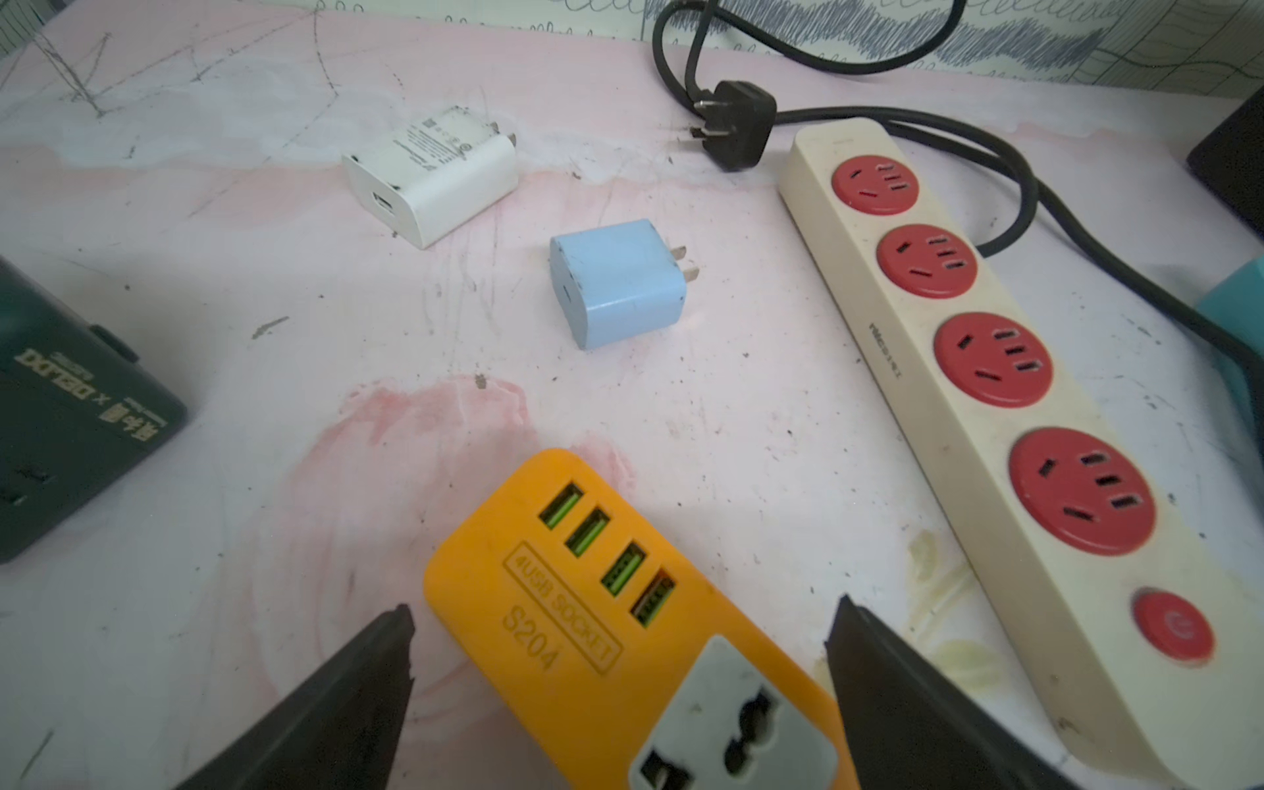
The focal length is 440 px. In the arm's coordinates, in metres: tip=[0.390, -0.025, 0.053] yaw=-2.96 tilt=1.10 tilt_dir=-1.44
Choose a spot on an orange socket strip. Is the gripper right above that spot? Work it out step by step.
Orange socket strip: pixel (615, 634)
Where the gripper would land: (624, 635)
Gap right in the picture ≈ -0.002 m
Gap up in the picture ≈ 0.000 m
Picture right, in the arm's axes = (cos(yaw), sin(yaw)) = (cos(-2.96), sin(-2.96)) = (-0.984, -0.181)
Picture up, in the arm's axes = (-sin(yaw), cos(yaw)) = (0.181, -0.984)
Move = gap right × picture right + gap up × picture up = -0.002 × (-0.984, -0.181) + 0.000 × (0.181, -0.984) = (0.002, 0.000) m
New position = tip + move = (0.390, -0.025) + (0.002, 0.000) = (0.392, -0.025) m
Distance to move = √(0.002² + 0.000²) = 0.002 m
Lined up (within 0.02 m)? 0.002 < 0.02, so yes
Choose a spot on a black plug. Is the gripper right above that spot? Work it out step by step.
Black plug: pixel (744, 123)
Where the gripper would land: (624, 635)
Gap right in the picture ≈ 0.062 m
Gap up in the picture ≈ 0.216 m
Picture right, in the arm's axes = (cos(yaw), sin(yaw)) = (cos(-2.96), sin(-2.96)) = (-0.984, -0.181)
Picture up, in the arm's axes = (-sin(yaw), cos(yaw)) = (0.181, -0.984)
Move = gap right × picture right + gap up × picture up = 0.062 × (-0.984, -0.181) + 0.216 × (0.181, -0.984) = (-0.022, -0.224) m
New position = tip + move = (0.390, -0.025) + (-0.022, -0.224) = (0.368, -0.249) m
Distance to move = √((-0.022)² + (-0.224)²) = 0.225 m
Lined up (within 0.02 m)? 0.225 ≥ 0.02, so no
